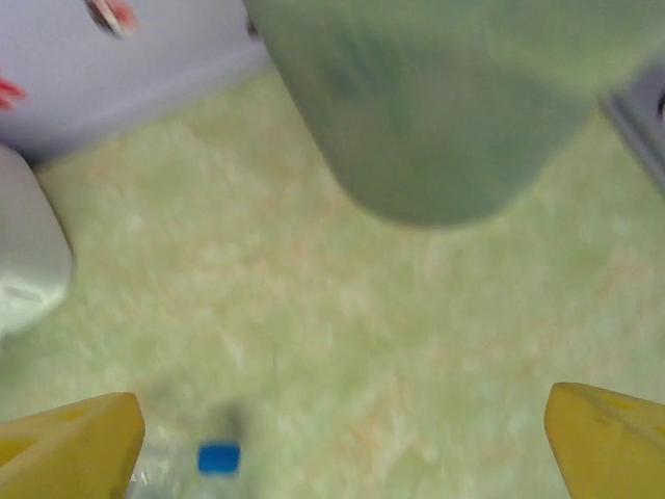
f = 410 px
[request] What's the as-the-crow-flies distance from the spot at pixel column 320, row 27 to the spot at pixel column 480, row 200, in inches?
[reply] 7.7
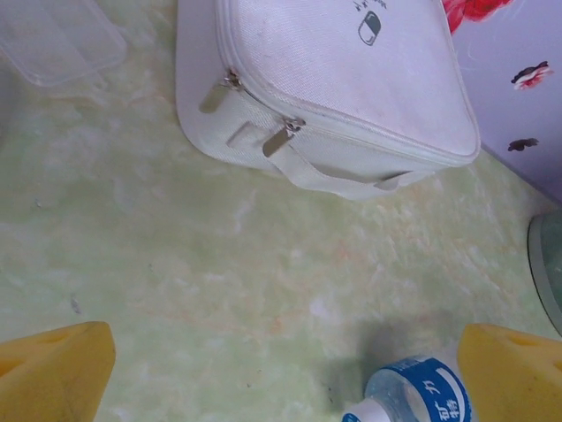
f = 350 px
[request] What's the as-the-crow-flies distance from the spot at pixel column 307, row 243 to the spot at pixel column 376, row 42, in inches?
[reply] 6.7
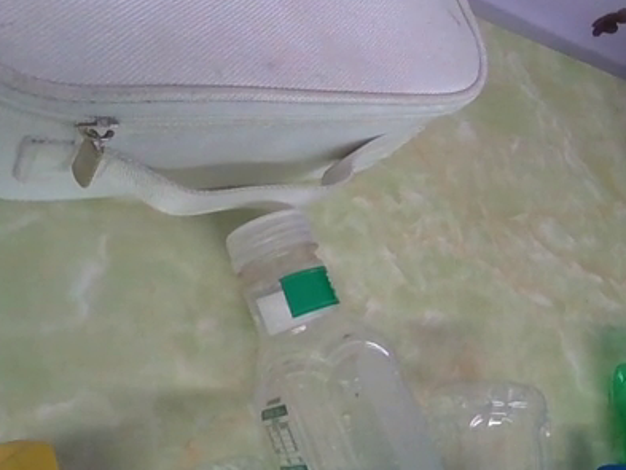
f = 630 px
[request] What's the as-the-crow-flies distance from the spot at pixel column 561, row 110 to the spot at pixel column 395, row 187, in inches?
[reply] 8.5
